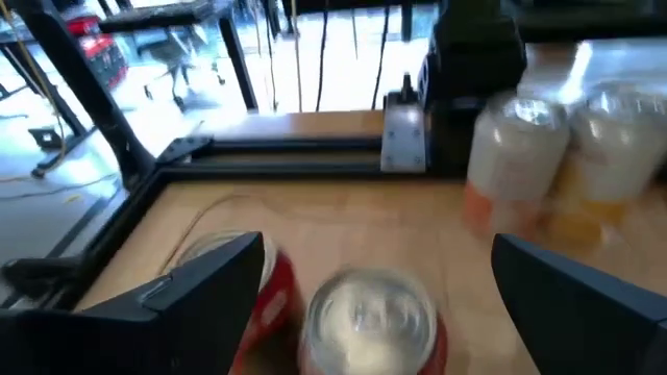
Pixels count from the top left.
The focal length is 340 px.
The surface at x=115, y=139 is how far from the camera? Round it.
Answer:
65 inches
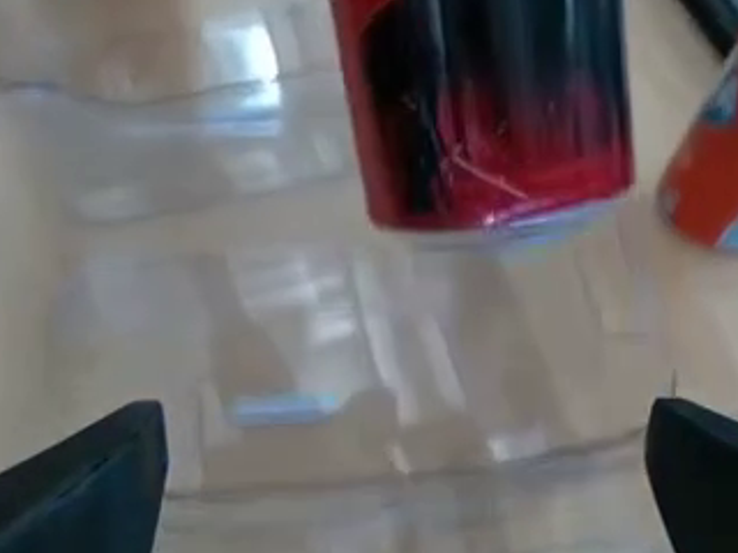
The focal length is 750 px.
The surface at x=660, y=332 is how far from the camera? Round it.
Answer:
15 inches
